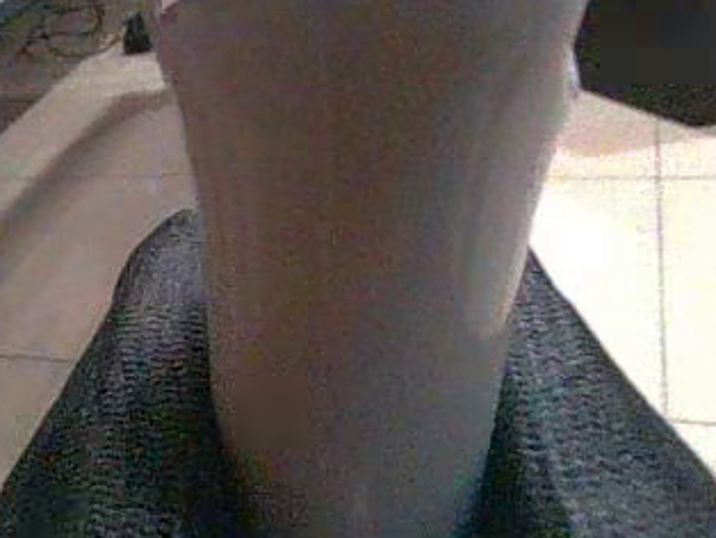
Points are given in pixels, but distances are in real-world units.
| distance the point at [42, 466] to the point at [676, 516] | 0.039 m |
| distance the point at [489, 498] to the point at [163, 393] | 0.022 m |
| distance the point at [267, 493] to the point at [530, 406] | 0.018 m |
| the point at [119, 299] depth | 0.072 m |
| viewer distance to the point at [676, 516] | 0.060 m |
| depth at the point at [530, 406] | 0.064 m |
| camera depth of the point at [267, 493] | 0.061 m |
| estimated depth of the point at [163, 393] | 0.061 m |
